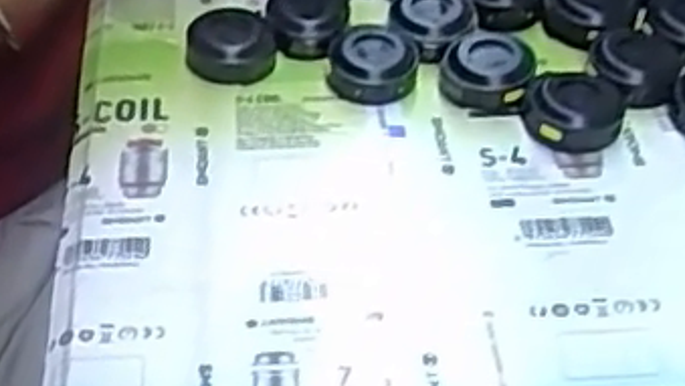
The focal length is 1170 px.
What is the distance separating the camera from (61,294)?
328mm

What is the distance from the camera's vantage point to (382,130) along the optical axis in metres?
0.384

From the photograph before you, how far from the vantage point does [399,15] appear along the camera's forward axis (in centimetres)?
40.7

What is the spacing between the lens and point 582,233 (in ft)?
1.143

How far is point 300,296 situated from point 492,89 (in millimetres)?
102

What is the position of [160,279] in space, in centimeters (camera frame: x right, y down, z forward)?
(-5.2, 2.5, 33.2)

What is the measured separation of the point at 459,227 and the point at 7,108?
0.859 feet

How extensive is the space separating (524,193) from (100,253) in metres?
0.129

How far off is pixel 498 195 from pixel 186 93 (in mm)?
110

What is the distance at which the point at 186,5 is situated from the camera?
43.5cm

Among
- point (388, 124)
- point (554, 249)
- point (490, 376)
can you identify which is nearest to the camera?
point (490, 376)

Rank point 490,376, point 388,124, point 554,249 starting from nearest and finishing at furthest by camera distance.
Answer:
point 490,376 → point 554,249 → point 388,124

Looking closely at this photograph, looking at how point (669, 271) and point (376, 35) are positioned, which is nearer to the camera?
point (669, 271)

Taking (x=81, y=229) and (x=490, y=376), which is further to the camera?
(x=81, y=229)

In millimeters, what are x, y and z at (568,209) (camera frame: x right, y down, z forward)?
(68, 5, 356)

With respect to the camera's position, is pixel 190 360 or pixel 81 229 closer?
pixel 190 360

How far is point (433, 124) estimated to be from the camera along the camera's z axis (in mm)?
384

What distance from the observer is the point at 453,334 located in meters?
0.316

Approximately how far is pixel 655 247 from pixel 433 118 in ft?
0.278

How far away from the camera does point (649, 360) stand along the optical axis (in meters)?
0.313

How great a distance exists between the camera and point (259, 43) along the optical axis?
40.3 centimetres

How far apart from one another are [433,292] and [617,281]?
51 millimetres

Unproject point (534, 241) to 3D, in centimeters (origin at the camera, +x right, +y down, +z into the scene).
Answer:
(5.6, 1.4, 34.6)
